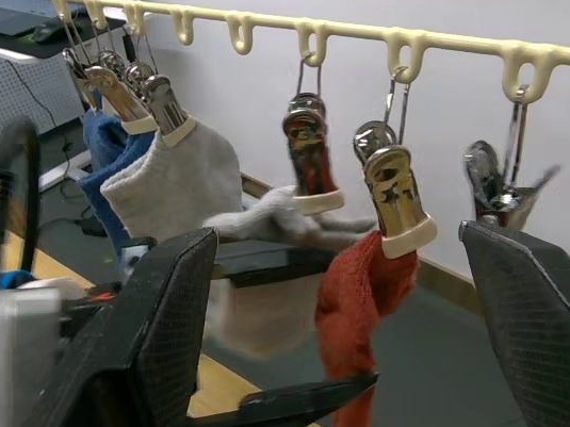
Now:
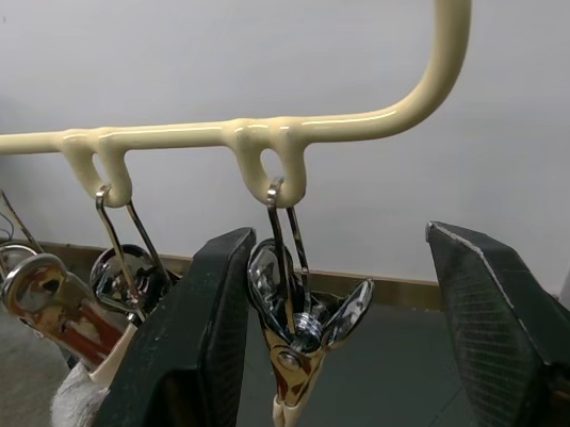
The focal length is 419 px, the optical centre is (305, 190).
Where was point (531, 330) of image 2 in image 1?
on the gripper
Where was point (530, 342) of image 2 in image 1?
on the gripper
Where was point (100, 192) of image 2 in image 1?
moved
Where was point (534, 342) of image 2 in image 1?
on the gripper
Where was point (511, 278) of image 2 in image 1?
on the gripper
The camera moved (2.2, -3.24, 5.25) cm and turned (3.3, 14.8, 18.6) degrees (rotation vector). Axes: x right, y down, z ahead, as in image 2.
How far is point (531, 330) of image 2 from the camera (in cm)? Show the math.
Match in image 1: it moves with the camera, so can't triangulate
Depth: about 6.2 cm
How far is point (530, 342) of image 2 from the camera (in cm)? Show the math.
Match in image 1: it moves with the camera, so can't triangulate
Depth: about 6.1 cm
